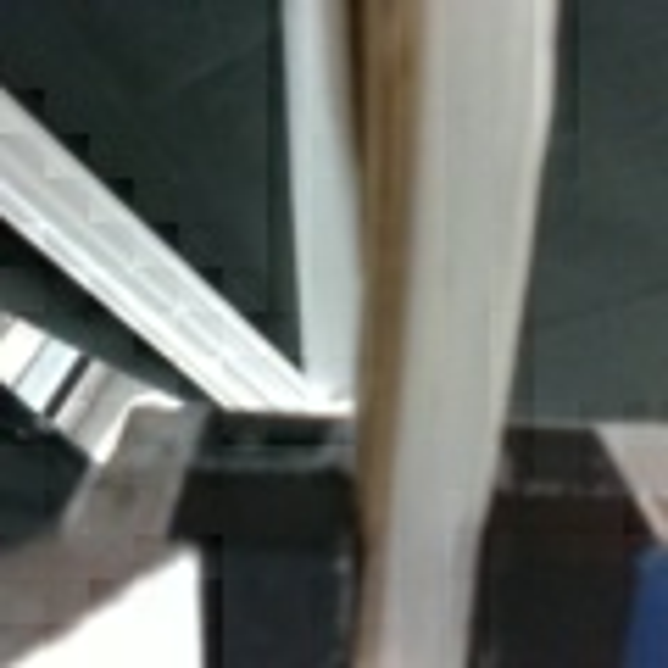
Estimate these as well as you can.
Please report the distance between the lens and the surface at 97,292.
(1) 25.0 centimetres
(2) 114.4 centimetres
(3) 53.4 centimetres
-> (3) 53.4 centimetres
Estimate, in the real 3D scene, the distance from the surface at 592,359 to the surface at 520,381.
(1) 8.2 centimetres
(2) 13.7 centimetres
(3) 4.9 centimetres
-> (1) 8.2 centimetres
Which sits closer to the camera, the surface at 520,381 or the surface at 13,342, in this frame?
(1) the surface at 520,381
(2) the surface at 13,342
-> (1) the surface at 520,381
What's the range from the camera to the surface at 225,292?
(1) 8.7 centimetres
(2) 18.6 centimetres
(3) 39.8 centimetres
(4) 85.1 centimetres
-> (4) 85.1 centimetres
I need to know which of the surface at 592,359 and the surface at 108,364 is farther from the camera.
(1) the surface at 108,364
(2) the surface at 592,359
-> (1) the surface at 108,364
Along the viewing direction, how far away is the surface at 25,409?
(1) 129.6 centimetres
(2) 82.0 centimetres
-> (1) 129.6 centimetres
